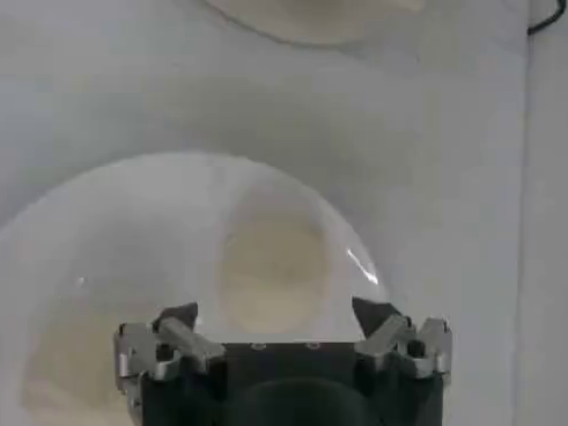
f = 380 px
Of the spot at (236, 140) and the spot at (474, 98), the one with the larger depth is the spot at (474, 98).
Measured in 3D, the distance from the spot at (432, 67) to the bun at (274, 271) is 26 cm.
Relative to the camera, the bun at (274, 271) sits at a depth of 29 cm.
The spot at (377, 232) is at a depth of 34 cm.
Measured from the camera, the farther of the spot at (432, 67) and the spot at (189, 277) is the spot at (432, 67).
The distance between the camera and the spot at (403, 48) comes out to 36 cm.
